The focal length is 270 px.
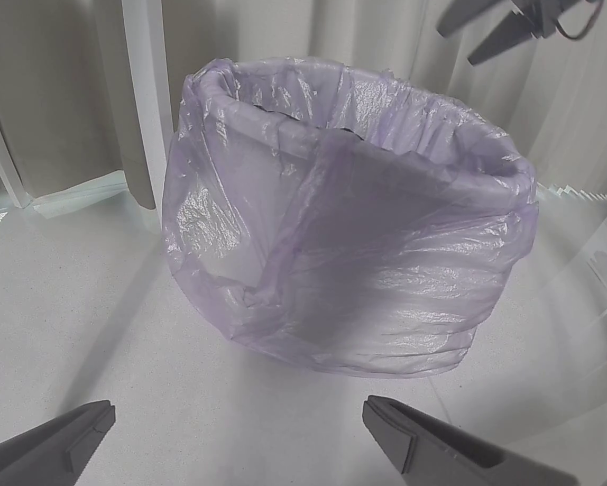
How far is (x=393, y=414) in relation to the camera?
7.6cm

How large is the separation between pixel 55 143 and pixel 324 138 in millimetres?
478

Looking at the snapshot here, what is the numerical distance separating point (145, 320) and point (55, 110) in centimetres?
36.5

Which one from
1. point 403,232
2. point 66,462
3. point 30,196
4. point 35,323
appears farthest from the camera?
point 30,196

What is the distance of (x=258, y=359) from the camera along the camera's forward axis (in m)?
0.27

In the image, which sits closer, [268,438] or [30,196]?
[268,438]

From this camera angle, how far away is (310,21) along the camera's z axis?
0.964ft

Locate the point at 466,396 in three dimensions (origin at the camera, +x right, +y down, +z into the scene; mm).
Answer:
(212, 180, 297)

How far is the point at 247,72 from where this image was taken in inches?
8.12

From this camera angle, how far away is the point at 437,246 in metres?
0.12

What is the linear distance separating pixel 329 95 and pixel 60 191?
0.48m

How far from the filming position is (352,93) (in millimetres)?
272

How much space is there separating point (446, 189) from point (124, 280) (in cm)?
35.4

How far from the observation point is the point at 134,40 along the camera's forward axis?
0.575ft

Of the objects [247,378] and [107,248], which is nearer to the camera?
[247,378]

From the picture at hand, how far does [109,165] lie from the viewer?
1.376 feet

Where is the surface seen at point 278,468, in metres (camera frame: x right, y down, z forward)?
(-0.012, 0.200, 0.199)

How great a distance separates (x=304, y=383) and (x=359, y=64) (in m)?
0.44

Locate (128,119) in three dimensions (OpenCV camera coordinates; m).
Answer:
(-0.209, -0.163, 0.284)

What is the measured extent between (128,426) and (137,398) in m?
0.03

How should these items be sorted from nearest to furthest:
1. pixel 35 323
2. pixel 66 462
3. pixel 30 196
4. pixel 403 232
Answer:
pixel 66 462 < pixel 403 232 < pixel 35 323 < pixel 30 196

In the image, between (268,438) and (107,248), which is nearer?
(268,438)

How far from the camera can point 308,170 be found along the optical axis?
0.353ft
